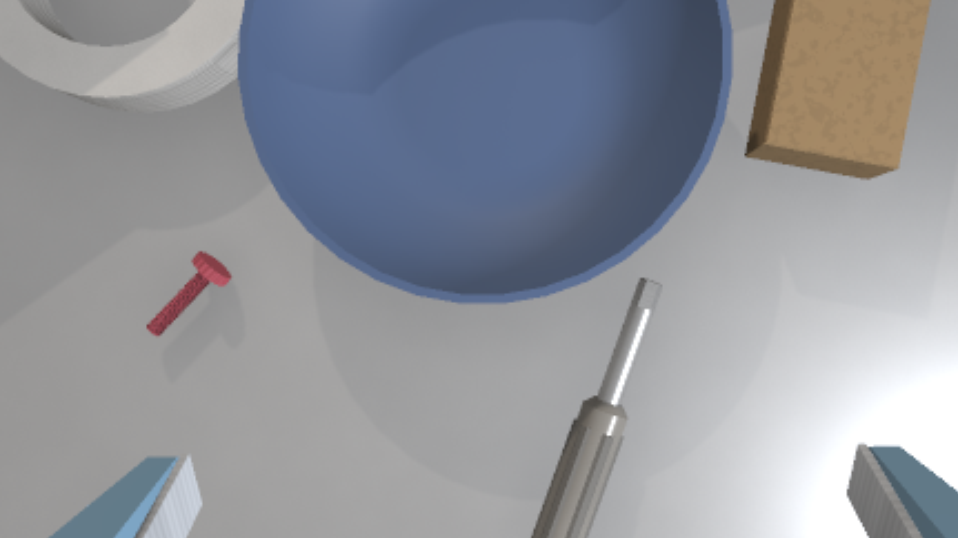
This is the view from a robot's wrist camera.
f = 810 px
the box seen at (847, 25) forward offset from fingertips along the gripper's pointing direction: 195 millimetres
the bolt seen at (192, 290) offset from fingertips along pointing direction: 178 millimetres
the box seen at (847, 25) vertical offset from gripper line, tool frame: up by 17 millimetres
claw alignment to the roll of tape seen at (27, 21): left by 167 millimetres, then up by 16 millimetres
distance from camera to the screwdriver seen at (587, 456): 274 millimetres
